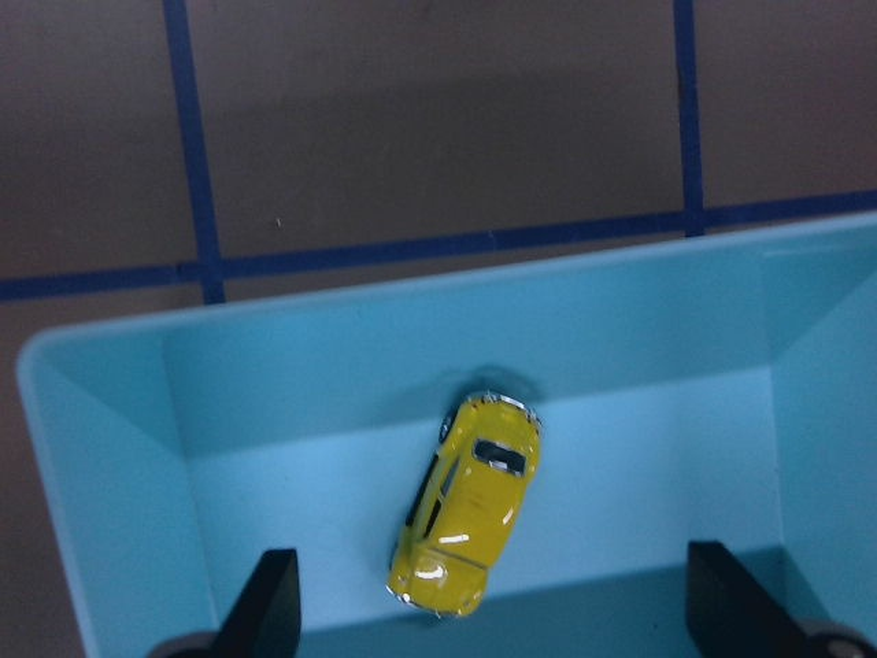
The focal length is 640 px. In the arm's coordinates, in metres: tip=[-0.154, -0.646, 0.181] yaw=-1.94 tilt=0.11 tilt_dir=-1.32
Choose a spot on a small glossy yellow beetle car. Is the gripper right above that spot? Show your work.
Small glossy yellow beetle car: at (461, 520)
Spot straight below the gripper: (438, 431)
Gap right in the picture: about 0.008 m
Gap up in the picture: about -0.039 m
Picture right, in the arm's axes = (cos(yaw), sin(yaw)) = (cos(-1.94), sin(-1.94)) = (-0.361, -0.933)
Picture up, in the arm's axes = (-sin(yaw), cos(yaw)) = (0.933, -0.361)
Move = gap right * picture right + gap up * picture up = 0.008 * (-0.361, -0.933) + (-0.039) * (0.933, -0.361) = (-0.039, 0.007) m
Goal = tip + move = (-0.154, -0.646) + (-0.039, 0.007) = (-0.193, -0.639) m
Distance to move = sqrt((-0.039)^2 + 0.007^2) = 0.040 m
Lined up (within 0.02 m)? 0.040 >= 0.02, so no
